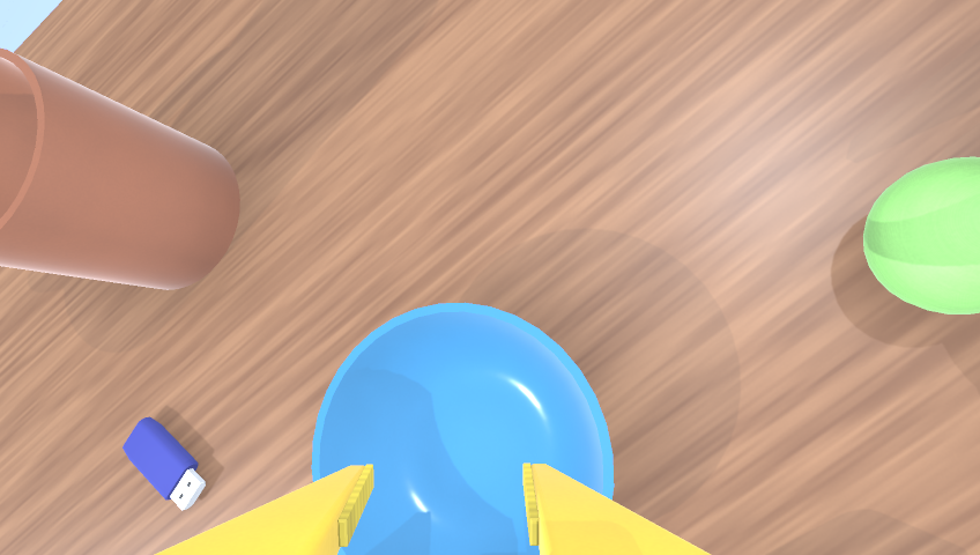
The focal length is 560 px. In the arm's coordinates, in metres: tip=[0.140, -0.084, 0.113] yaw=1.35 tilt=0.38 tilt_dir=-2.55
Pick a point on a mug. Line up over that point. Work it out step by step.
Mug: pixel (105, 186)
Spot straight below the gripper: (532, 429)
Offset right in the image ≈ -0.135 m
Offset up in the image ≈ 0.085 m
Image right, in the arm's axes = (cos(yaw), sin(yaw)) = (cos(1.35), sin(1.35)) = (0.219, 0.976)
Image up, in the arm's axes = (-sin(yaw), cos(yaw)) = (-0.976, 0.219)
Move = offset right × image right + offset up × image up = -0.135 × (0.219, 0.976) + 0.085 × (-0.976, 0.219) = (-0.113, -0.113) m
New position = tip + move = (0.140, -0.084) + (-0.113, -0.113) = (0.027, -0.197) m
Distance to move = √((-0.113)² + (-0.113)²) = 0.160 m
Lined up before the move (within 0.02 m)? 0.160 ≥ 0.02, so no
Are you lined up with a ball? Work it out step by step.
Ball: pixel (929, 237)
Spot straight below the gripper: (532, 429)
Offset right in the image ≈ 0.111 m
Offset up in the image ≈ 0.054 m
Image right, in the arm's axes = (cos(yaw), sin(yaw)) = (cos(1.35), sin(1.35)) = (0.219, 0.976)
Image up, in the arm's axes = (-sin(yaw), cos(yaw)) = (-0.976, 0.219)
Move = offset right × image right + offset up × image up = 0.111 × (0.219, 0.976) + 0.054 × (-0.976, 0.219) = (-0.028, 0.120) m
New position = tip + move = (0.140, -0.084) + (-0.028, 0.120) = (0.112, 0.036) m
Distance to move = √((-0.028)² + 0.120²) = 0.123 m
Lined up (within 0.02 m)? 0.123 ≥ 0.02, so no
